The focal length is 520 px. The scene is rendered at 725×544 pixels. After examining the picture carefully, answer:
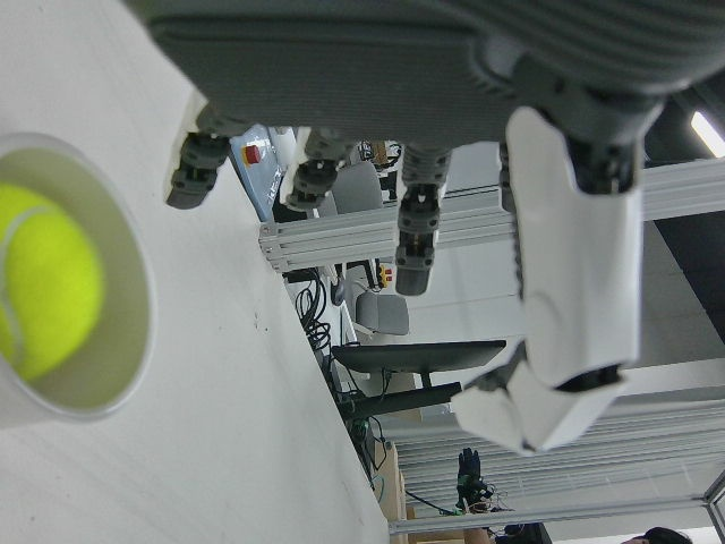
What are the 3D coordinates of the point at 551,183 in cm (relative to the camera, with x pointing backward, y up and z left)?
(-7.4, 1.2, -2.7)

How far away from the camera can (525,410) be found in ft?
0.305

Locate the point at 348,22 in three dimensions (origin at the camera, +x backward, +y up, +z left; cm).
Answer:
(-7.3, 3.5, 0.2)

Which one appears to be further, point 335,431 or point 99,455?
point 335,431

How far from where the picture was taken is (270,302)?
697 mm

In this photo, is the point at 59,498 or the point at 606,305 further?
the point at 59,498

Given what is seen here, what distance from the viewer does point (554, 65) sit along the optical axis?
6.4cm

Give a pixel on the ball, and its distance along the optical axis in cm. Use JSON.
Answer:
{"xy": [40, 294], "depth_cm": 18.1}

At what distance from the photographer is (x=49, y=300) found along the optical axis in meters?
0.185

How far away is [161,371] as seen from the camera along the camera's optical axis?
0.399m

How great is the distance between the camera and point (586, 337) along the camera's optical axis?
7.9 cm

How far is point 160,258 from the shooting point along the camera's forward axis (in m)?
0.418

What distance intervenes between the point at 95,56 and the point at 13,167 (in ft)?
0.810

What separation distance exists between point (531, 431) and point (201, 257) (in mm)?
444

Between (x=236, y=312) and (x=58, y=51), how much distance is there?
0.308 metres

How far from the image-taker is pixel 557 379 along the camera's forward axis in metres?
0.083

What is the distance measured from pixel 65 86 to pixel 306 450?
60.2cm

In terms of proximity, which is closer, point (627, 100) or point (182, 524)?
point (627, 100)
